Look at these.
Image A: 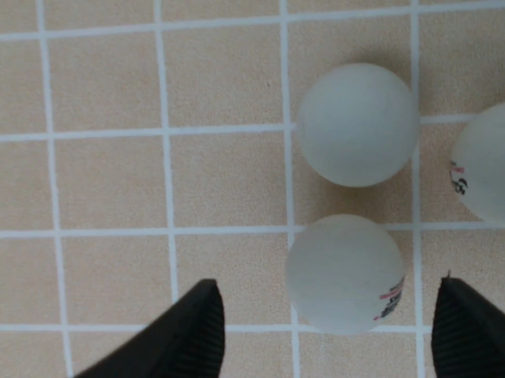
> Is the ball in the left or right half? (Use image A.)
right
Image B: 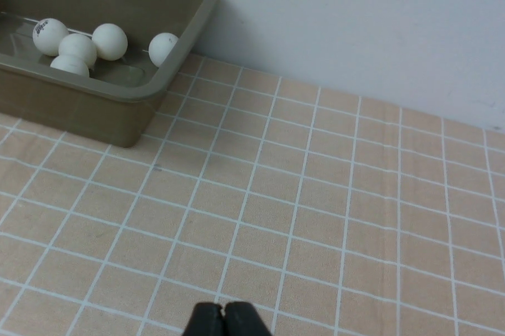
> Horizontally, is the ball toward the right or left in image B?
left
